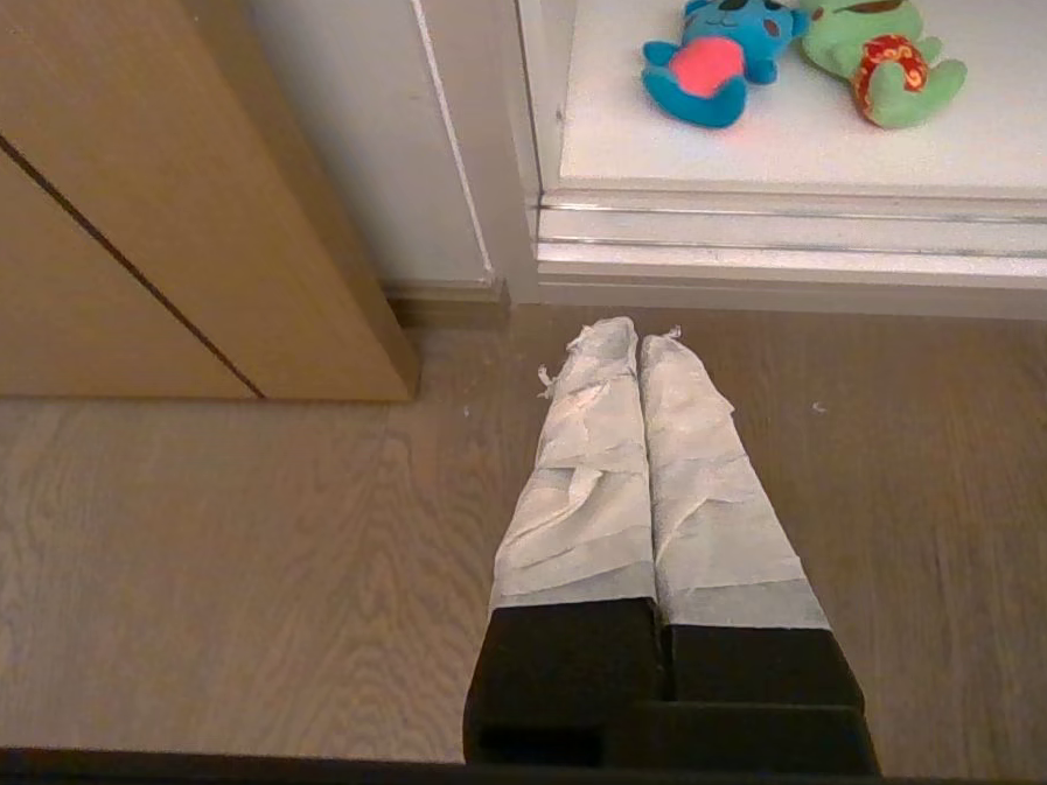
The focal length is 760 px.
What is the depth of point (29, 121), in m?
0.426
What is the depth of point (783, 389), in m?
0.800
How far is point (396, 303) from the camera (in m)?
0.821
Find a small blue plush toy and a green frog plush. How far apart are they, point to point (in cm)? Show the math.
Small blue plush toy: pixel (740, 28), depth: about 79.1 cm
Green frog plush: pixel (865, 46), depth: about 79.2 cm
Gap in the image plane: about 13.4 cm
Depth gap = 79.2 - 79.1 = 0.1 cm
Straight-line distance = sqrt(gap in the image plane^2 + depth gap^2) = sqrt(13.4^2 + 0.1^2) = 13.4 cm
